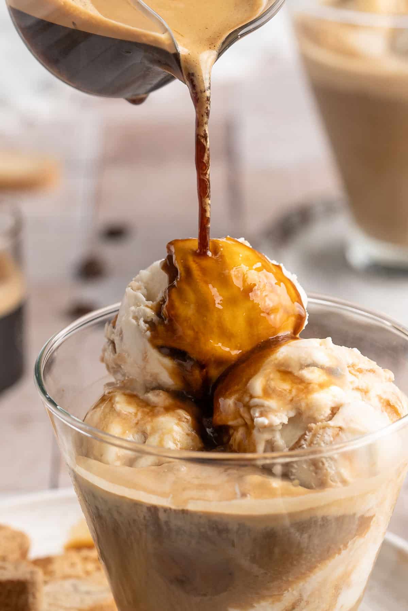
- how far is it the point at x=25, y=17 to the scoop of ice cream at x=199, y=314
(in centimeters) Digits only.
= 8.8
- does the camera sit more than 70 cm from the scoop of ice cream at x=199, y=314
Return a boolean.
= false
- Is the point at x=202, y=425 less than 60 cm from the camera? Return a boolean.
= true
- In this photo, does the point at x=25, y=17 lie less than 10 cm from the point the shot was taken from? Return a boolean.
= false
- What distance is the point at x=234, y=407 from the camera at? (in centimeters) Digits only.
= 27.4
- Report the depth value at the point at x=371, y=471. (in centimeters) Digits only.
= 27.1
